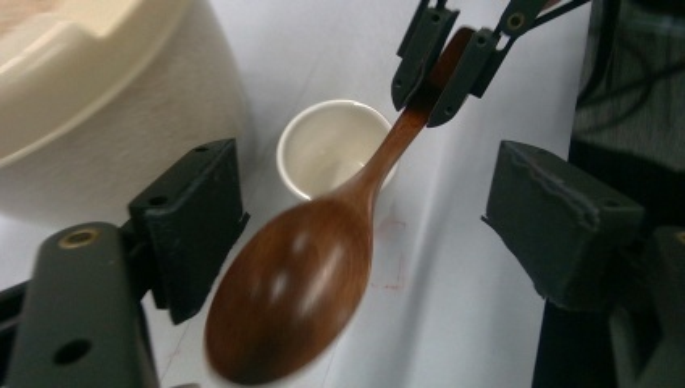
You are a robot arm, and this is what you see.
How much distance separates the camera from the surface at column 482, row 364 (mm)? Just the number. 197
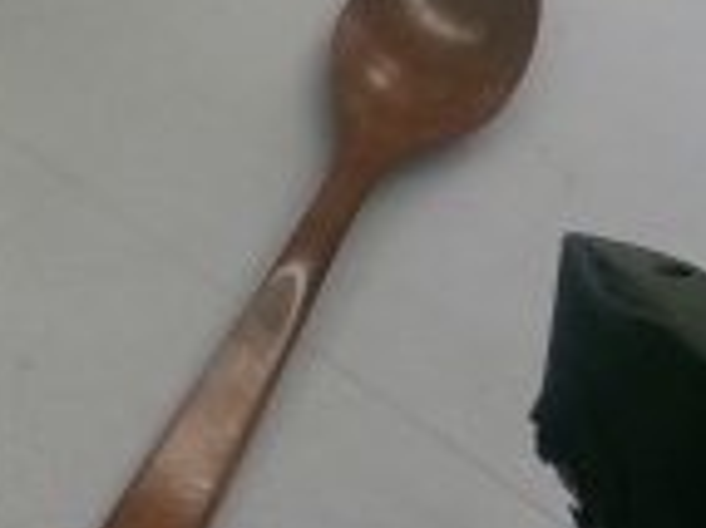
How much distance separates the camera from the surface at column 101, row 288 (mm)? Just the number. 203
